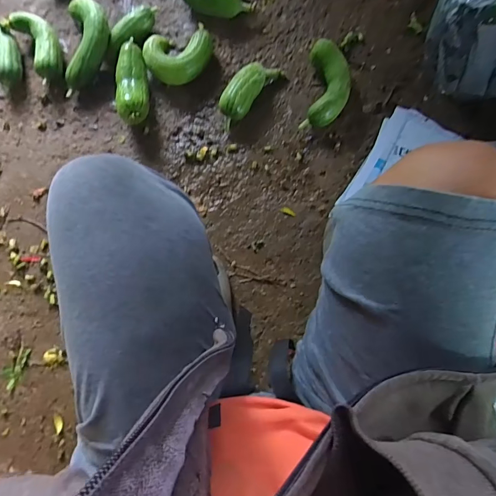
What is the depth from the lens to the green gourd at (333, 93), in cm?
79.2
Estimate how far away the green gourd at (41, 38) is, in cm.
82.1
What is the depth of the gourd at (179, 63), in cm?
80.4
